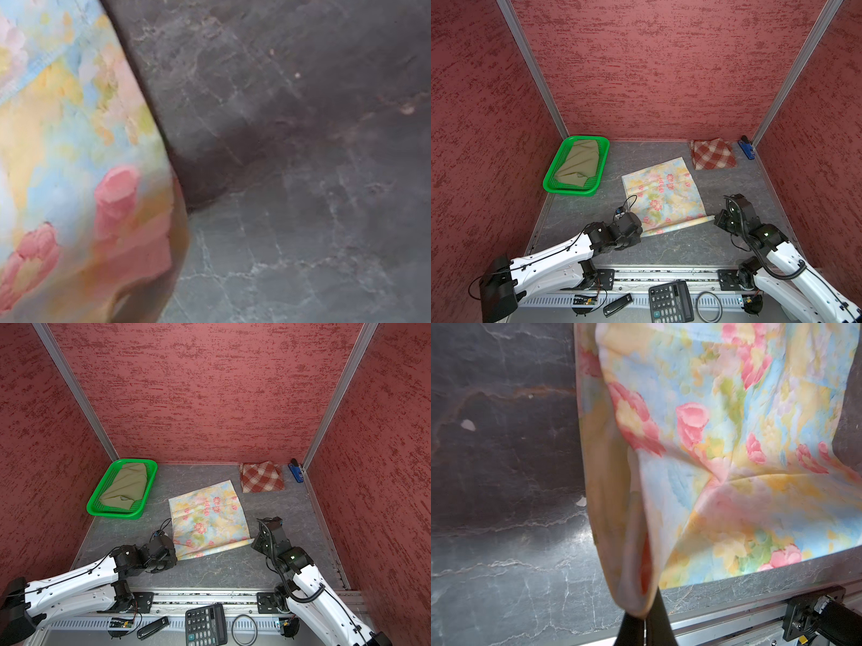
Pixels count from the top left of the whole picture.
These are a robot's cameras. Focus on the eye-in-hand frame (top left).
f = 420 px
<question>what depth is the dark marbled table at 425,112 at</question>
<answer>18.2 centimeters</answer>
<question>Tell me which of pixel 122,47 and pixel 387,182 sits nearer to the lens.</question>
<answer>Pixel 387,182</answer>
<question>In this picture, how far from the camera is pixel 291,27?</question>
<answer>19.3 centimeters</answer>
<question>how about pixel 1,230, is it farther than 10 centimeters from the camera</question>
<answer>Yes</answer>
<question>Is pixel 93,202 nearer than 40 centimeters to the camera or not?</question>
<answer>Yes</answer>
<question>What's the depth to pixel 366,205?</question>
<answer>18.5 centimeters</answer>
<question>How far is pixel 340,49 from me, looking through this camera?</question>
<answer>18.9 centimeters</answer>
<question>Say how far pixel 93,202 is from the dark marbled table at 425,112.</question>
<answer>14.2 centimeters</answer>
